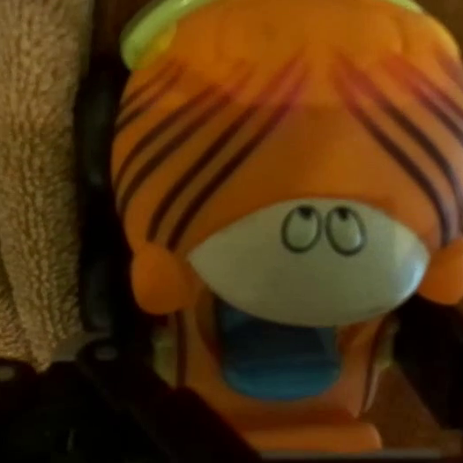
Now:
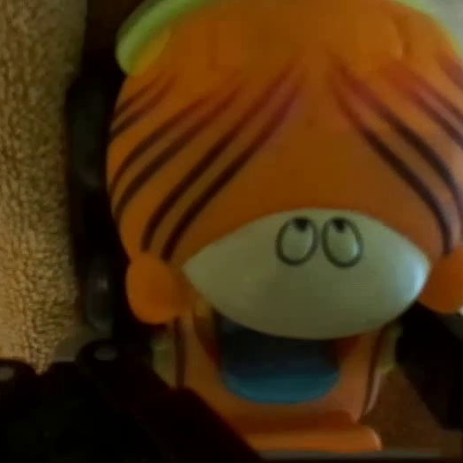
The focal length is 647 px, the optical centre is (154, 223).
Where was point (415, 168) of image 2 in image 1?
moved
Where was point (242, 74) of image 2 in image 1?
moved
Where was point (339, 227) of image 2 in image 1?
moved
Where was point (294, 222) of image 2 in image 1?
moved
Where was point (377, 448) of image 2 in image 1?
on the gripper
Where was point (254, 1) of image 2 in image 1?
moved
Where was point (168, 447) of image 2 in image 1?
on the gripper
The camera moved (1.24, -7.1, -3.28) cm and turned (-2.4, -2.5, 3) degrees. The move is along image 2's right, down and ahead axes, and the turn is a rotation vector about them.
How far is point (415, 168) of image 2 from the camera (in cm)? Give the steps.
In image 1: it moved, so can't triangulate
Estimated depth ≈ 11.6 cm
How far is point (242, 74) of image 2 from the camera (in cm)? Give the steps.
In image 1: it moved, so can't triangulate
Estimated depth ≈ 11.4 cm
